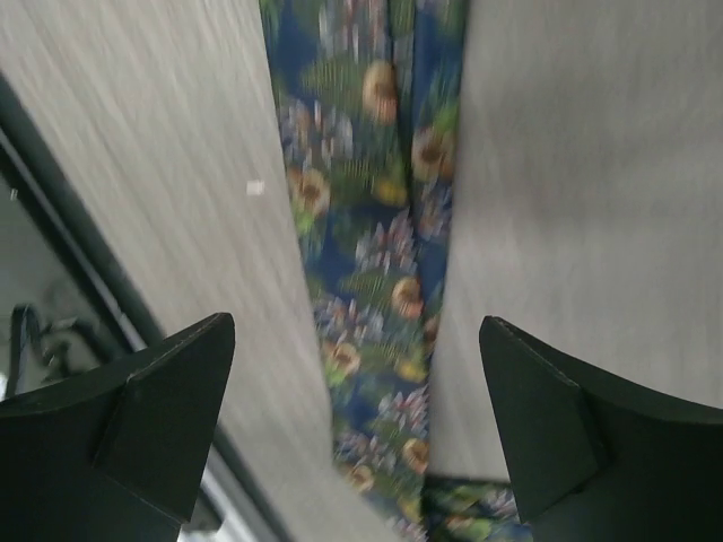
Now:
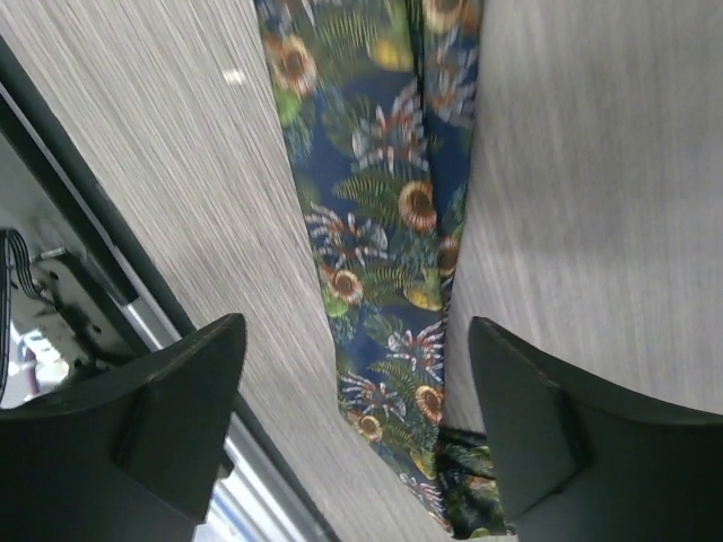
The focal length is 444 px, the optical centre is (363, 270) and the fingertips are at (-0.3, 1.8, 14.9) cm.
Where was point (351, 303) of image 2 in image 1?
[349, 373]
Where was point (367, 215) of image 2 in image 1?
[366, 303]
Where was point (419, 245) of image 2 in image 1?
[409, 327]
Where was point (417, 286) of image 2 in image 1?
[406, 360]
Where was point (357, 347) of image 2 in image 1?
[353, 407]
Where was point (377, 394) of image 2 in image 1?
[370, 447]
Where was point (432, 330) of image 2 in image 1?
[420, 392]
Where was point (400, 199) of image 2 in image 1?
[394, 292]
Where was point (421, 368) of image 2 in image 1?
[410, 425]
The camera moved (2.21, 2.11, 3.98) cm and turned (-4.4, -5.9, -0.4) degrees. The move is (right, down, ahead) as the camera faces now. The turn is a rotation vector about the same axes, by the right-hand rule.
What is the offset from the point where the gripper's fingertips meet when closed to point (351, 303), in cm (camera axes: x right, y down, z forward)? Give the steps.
Match in image 1: (349, 373)
Lens distortion: small
Without the rotation = (349, 373) rotated by (4.4, 5.9, 0.4) degrees = (394, 338)
Shift in x = 394 − 351 = 43 px
Pixels from centre = 394 − 363 = 31 px
Depth = (focal length × move right − pixels from centre × move ahead) / shift = (444 × 2.21 − 31 × 3.98) / 43 = (981.24 − 123.38) / 43 = 857.86 / 43 = 20.0 cm
Right of the camera = (x − centre x) × depth / focal length = (351 − 363) × 20.0 / 444 = -0.5 cm
Down from the camera = (y − centre y) × depth / focal length = (303 − 270) × 20.0 / 444 = 1.5 cm
Offset = (right, down, depth) − fingertips = (-0.5, 1.5, 20.0) − (-0.3, 1.8, 14.9) = (-0.2, -0.3, 5.1) cm
Between the fingers? no
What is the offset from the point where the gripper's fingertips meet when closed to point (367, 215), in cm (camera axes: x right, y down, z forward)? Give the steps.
Match in image 1: (366, 303)
Lens distortion: small
Without the rotation = (366, 303) rotated by (4.4, 5.9, 0.4) degrees = (412, 269)
Shift in y = 269 − 215 = 54 px
Pixels from centre = 269 − 270 = -1 px
Depth = (focal length × move down − pixels from centre × move ahead) / shift = (444 × 2.11 − (-1) × 3.98) / 54 = (936.84 − (-3.98)) / 54 = 940.82 / 54 = 17.4 cm
Right of the camera = (x − centre x) × depth / focal length = (367 − 363) × 17.4 / 444 = 0.2 cm
Down from the camera = (y − centre y) × depth / focal length = (215 − 270) × 17.4 / 444 = -2.2 cm
Offset = (right, down, depth) − fingertips = (0.2, -2.2, 17.4) − (-0.3, 1.8, 14.9) = (0.5, -4.0, 2.5) cm
Between the fingers? no
